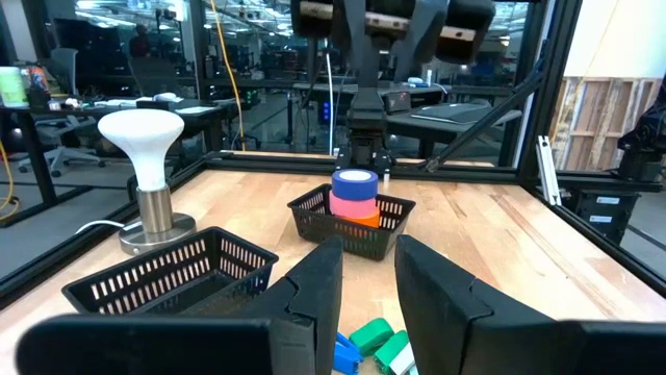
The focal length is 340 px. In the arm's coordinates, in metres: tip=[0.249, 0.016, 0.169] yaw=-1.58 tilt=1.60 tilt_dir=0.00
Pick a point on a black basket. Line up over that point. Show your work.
Black basket: pixel (358, 225)
Where the gripper would land: below the picture
Offset right in the picture ≈ 0.022 m
Offset up in the picture ≈ 0.295 m
Picture right, in the arm's axes = (cos(yaw), sin(yaw)) = (cos(-1.58), sin(-1.58)) = (-0.009, -1.000)
Picture up, in the arm's axes = (-sin(yaw), cos(yaw)) = (1.000, -0.009)
Move = offset right * picture right + offset up * picture up = 0.022 * (-0.009, -1.000) + 0.295 * (1.000, -0.009) = (0.295, -0.025) m
Target = tip + move = (0.249, 0.016) + (0.295, -0.025) = (0.544, -0.009) m
Distance to move = sqrt(0.295^2 + (-0.025)^2) = 0.296 m
Lined up before moving (within 0.02 m)? 0.296 >= 0.02, so no
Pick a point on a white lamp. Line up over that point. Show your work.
White lamp: pixel (143, 156)
Where the gripper would land: below the picture
Offset right in the picture ≈ -0.252 m
Offset up in the picture ≈ 0.313 m
Picture right, in the arm's axes = (cos(yaw), sin(yaw)) = (cos(-1.58), sin(-1.58)) = (-0.009, -1.000)
Picture up, in the arm's axes = (-sin(yaw), cos(yaw)) = (1.000, -0.009)
Move = offset right * picture right + offset up * picture up = -0.252 * (-0.009, -1.000) + 0.313 * (1.000, -0.009) = (0.315, 0.249) m
Target = tip + move = (0.249, 0.016) + (0.315, 0.249) = (0.564, 0.265) m
Distance to move = sqrt(0.315^2 + 0.249^2) = 0.402 m
Lined up before moving (within 0.02 m)? 0.402 >= 0.02, so no
